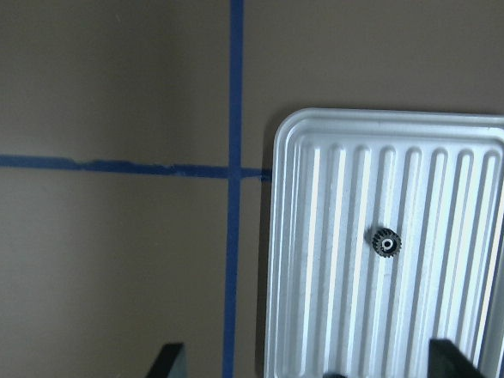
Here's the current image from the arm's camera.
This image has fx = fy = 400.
What's the remaining forward stroke to the ribbed metal tray seen at (441, 179), in millimetres?
Answer: 163 mm
How far is the small dark toothed gear seen at (386, 240) from where the fingertips are, in millimetres?
Answer: 182 mm
need to line up on the ribbed metal tray seen at (441, 179), how much each way
Answer in millimetres.
Answer: right: 119 mm and up: 61 mm
